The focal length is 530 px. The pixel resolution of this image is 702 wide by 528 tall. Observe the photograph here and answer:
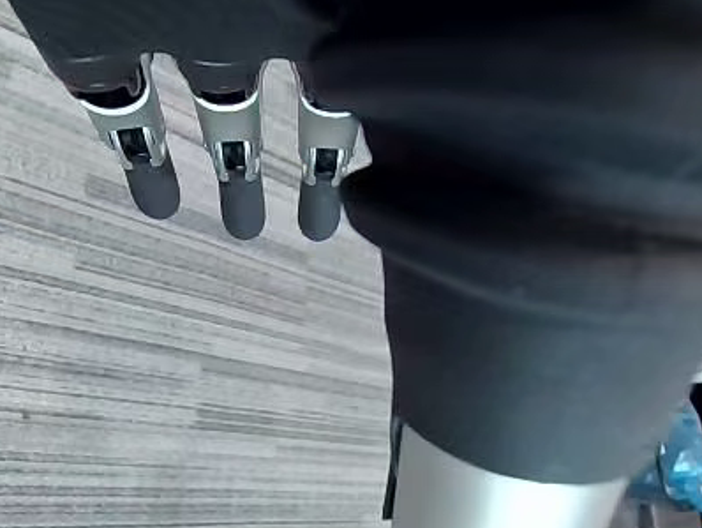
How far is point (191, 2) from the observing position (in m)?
0.083

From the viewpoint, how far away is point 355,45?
6.5 centimetres

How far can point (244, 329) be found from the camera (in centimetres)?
68.9

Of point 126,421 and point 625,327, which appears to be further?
point 126,421

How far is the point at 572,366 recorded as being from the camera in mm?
64

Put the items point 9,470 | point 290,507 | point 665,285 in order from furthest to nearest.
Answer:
point 290,507 → point 9,470 → point 665,285

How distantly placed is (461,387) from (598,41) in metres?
0.043

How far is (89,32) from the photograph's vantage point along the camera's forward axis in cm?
9.3

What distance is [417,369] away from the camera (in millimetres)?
76

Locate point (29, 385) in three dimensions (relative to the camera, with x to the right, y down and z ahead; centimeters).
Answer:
(-32.8, 12.4, 53.3)

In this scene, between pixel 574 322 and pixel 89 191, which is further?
pixel 89 191

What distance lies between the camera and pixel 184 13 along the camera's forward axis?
0.086 metres

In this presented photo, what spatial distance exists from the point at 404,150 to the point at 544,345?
1.14 inches

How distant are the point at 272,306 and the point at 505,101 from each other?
679 millimetres

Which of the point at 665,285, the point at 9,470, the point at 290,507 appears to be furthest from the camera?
the point at 290,507

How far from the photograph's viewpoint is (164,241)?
25.40 inches

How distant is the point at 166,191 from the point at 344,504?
2.207 ft

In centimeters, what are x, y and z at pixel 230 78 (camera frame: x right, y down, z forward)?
(-2.9, -4.4, 13.1)

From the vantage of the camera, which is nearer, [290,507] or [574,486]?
[574,486]

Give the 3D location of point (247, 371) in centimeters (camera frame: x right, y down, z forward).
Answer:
(-13.4, 14.0, 68.0)

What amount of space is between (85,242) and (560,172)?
2.032 ft

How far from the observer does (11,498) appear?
50.5cm

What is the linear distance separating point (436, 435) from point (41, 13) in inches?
3.57
